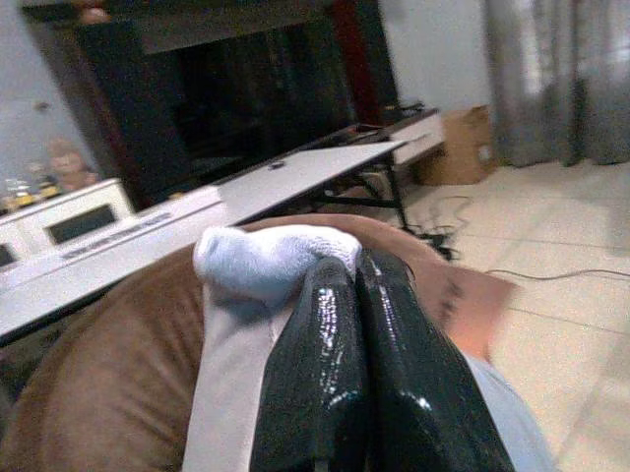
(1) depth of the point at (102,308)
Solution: roughly 0.831 m
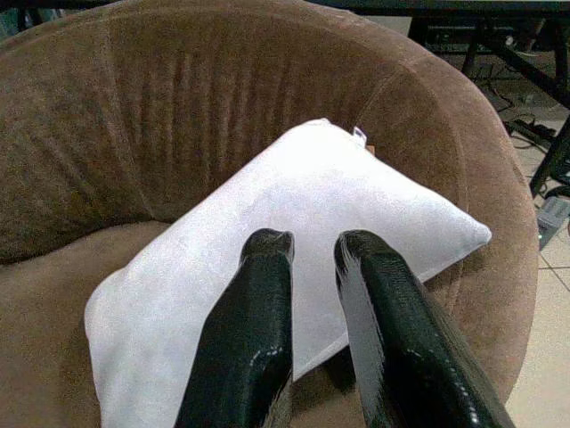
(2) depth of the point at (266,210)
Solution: roughly 0.353 m
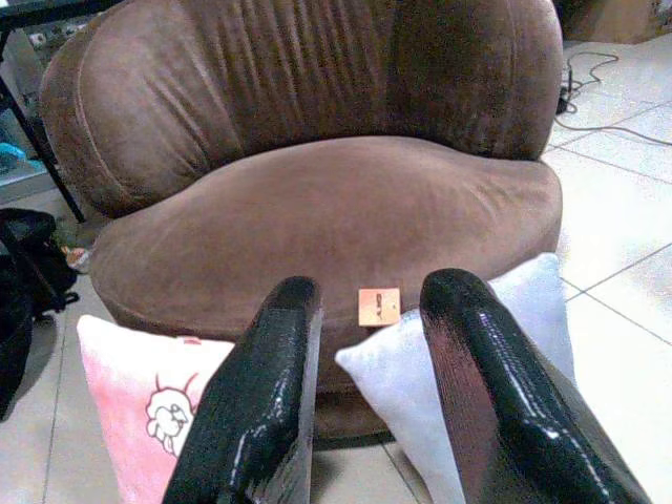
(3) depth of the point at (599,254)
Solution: roughly 1.008 m
